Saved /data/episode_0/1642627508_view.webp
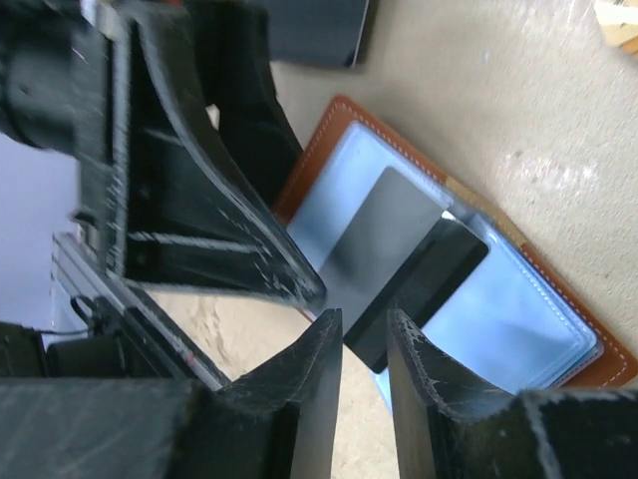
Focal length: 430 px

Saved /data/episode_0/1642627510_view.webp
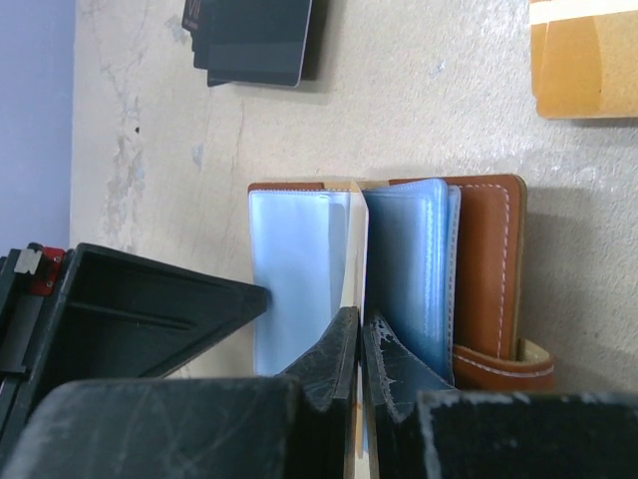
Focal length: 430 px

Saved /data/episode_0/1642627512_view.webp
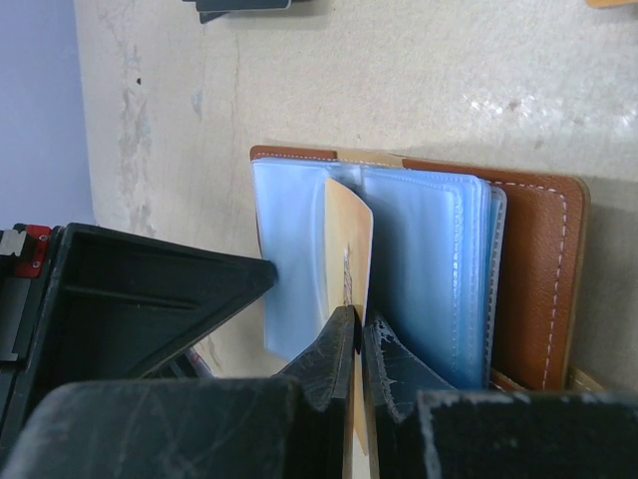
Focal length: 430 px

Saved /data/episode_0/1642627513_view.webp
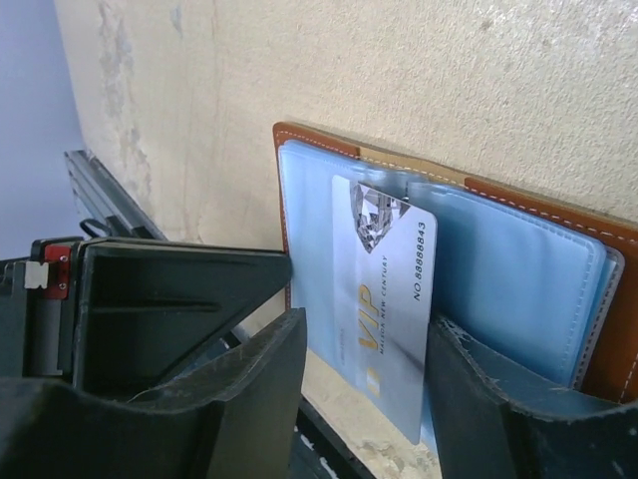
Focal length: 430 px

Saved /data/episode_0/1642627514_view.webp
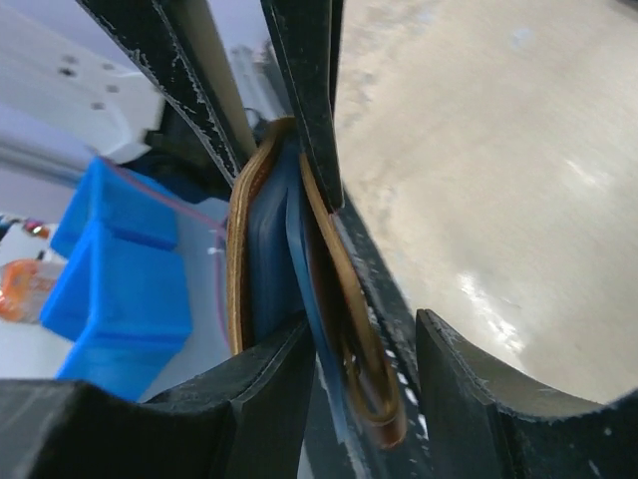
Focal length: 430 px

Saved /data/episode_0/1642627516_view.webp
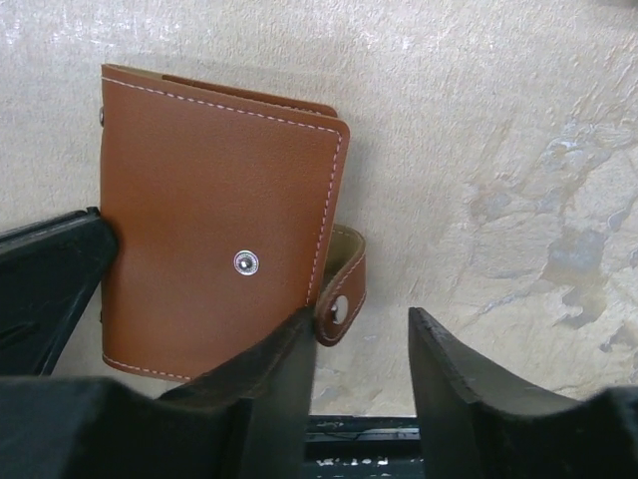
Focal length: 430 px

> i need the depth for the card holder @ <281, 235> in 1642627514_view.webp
12.0 cm
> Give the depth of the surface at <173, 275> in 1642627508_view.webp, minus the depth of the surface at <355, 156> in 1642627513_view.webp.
2.4 cm
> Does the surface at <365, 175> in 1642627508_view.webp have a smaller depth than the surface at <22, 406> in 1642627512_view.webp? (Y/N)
N
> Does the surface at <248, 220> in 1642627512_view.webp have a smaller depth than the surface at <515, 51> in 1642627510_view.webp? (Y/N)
N
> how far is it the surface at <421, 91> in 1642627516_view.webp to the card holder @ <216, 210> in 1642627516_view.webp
8.0 cm
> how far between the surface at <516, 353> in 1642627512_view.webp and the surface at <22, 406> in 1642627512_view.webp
15.6 cm
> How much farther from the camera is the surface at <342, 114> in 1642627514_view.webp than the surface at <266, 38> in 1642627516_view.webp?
28.7 cm
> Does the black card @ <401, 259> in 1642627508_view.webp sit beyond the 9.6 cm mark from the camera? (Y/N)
Y
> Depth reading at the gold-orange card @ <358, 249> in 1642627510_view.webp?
14.0 cm
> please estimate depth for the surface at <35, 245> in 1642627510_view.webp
18.1 cm
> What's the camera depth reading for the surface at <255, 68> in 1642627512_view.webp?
21.0 cm
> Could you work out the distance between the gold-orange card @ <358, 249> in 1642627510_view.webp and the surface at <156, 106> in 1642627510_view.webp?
26.8 cm
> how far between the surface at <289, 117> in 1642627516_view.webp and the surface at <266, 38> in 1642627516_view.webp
3.1 cm
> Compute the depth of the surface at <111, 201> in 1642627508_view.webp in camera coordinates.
16.5 cm
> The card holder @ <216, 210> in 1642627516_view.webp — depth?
14.5 cm
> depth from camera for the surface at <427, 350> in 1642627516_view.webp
10.7 cm
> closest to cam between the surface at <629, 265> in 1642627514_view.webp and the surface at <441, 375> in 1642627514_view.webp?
The surface at <441, 375> in 1642627514_view.webp
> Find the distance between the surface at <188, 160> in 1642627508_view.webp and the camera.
16.1 cm
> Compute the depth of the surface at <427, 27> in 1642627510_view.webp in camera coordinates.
15.1 cm
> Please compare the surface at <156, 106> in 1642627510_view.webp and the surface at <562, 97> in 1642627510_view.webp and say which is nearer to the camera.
The surface at <562, 97> in 1642627510_view.webp
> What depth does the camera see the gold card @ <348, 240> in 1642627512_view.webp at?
15.0 cm
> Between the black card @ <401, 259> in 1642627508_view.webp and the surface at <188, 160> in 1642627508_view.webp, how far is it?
9.2 cm
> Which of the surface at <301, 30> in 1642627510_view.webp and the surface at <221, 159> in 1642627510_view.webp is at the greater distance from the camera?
The surface at <221, 159> in 1642627510_view.webp
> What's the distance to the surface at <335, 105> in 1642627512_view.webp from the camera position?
16.6 cm
